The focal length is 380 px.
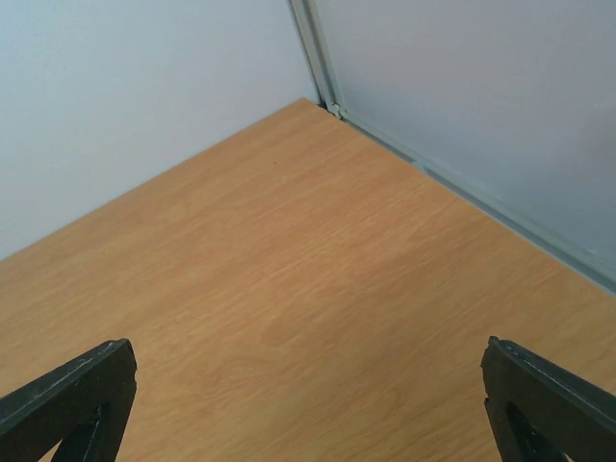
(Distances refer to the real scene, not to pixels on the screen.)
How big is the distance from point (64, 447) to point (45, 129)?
1.721 ft

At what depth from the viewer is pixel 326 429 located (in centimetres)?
23.4

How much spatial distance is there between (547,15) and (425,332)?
0.218 meters

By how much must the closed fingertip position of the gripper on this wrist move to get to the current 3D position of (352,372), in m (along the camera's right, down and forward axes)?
(0.031, 0.064, 0.159)

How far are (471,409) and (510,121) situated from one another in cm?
22.3

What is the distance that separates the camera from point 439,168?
1.392 ft

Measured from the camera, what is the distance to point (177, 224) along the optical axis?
457 mm

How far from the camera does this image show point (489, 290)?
0.266 metres

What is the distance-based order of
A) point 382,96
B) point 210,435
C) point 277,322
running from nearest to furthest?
point 210,435, point 277,322, point 382,96

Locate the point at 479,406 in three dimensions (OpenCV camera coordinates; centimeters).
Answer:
(10.0, 10.3, 21.6)

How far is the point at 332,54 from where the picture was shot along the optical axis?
537 mm

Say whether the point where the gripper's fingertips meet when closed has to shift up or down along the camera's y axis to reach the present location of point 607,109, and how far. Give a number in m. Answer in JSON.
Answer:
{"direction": "up", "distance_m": 0.108}

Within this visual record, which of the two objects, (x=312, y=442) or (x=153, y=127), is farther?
(x=153, y=127)

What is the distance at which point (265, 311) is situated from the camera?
31.6 cm

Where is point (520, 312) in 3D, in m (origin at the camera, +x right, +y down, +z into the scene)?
(0.142, 0.055, 0.247)

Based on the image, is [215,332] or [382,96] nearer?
[215,332]

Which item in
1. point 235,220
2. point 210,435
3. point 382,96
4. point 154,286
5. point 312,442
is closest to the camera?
point 312,442

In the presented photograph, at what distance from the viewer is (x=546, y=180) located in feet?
0.988

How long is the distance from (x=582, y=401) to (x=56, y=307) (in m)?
0.481

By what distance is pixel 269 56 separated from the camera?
21.90 inches

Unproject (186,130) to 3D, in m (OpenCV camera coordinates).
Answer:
(-0.177, -0.145, 0.561)

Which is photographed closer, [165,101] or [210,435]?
[210,435]

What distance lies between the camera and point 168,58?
0.503m

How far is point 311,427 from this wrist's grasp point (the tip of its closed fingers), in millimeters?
169

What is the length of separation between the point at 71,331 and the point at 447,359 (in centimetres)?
35.4

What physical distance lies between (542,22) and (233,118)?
432mm

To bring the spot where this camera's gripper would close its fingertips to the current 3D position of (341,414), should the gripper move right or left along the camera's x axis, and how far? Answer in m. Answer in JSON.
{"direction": "right", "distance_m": 0.022}
